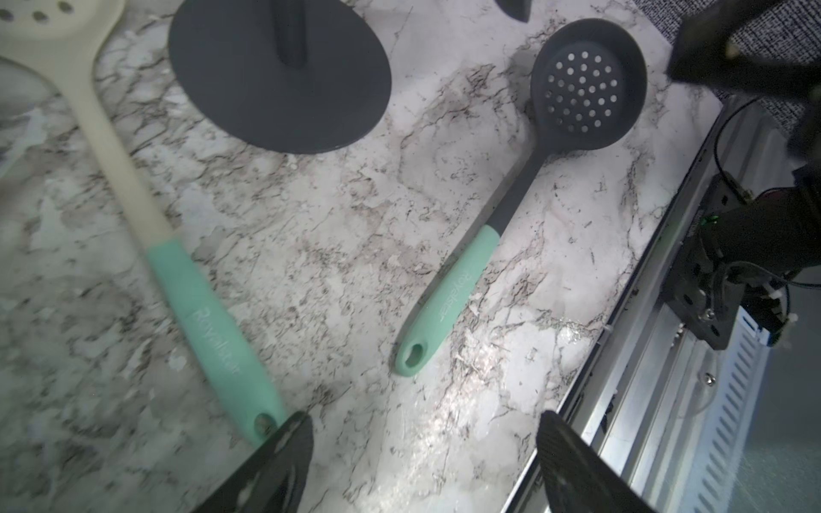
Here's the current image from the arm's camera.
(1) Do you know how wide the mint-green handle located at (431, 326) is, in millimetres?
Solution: 21
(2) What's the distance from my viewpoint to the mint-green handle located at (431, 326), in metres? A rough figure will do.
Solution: 0.17
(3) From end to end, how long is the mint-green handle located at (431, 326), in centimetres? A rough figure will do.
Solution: 11
